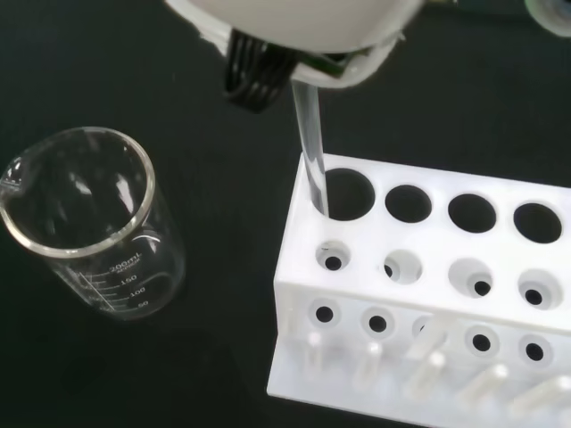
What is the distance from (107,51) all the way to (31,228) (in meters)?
0.21

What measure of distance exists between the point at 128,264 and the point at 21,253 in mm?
118

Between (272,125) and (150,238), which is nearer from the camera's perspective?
(150,238)

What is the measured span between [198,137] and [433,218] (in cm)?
19.4

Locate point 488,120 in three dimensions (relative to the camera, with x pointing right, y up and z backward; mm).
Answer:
(142, 67, -388)

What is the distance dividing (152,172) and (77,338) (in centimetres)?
12.4

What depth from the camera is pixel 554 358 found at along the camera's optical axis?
0.998 ft

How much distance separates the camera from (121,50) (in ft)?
1.39

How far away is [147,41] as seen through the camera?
0.43 m

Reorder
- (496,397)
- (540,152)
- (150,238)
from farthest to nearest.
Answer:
(540,152)
(496,397)
(150,238)

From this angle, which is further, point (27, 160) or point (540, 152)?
point (540, 152)

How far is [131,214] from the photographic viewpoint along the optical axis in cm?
31.6

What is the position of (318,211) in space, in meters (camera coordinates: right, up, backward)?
(0.014, 0.001, -0.256)

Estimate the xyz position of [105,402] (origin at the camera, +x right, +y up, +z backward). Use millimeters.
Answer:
(-98, -101, -296)

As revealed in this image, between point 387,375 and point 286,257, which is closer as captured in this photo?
point 286,257

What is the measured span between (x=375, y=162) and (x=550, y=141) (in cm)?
17.9

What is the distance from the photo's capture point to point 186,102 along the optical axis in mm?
398

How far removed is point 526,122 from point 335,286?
23.3cm

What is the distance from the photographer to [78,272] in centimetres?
25.4

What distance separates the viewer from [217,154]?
1.233 ft

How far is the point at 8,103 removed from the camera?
0.40 meters

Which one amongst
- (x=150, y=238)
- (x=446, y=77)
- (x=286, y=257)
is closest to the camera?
(x=286, y=257)

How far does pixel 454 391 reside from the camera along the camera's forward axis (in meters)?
0.29
